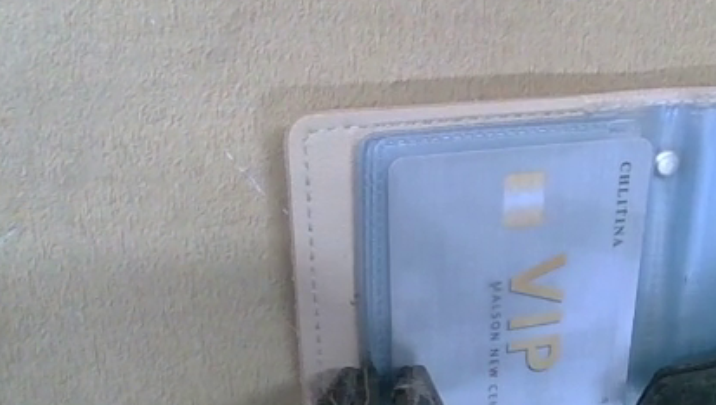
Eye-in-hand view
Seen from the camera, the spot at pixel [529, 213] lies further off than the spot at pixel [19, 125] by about 0.9 inches.
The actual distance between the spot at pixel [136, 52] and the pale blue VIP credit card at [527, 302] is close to 3.6 inches.
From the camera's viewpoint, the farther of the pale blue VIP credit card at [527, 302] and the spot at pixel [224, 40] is the pale blue VIP credit card at [527, 302].
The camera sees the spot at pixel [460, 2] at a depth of 5.7 inches.
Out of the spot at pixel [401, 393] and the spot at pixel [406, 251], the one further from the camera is the spot at pixel [406, 251].
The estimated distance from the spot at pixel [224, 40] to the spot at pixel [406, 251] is 2.0 inches.
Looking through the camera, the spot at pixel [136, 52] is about 5.2 inches away.
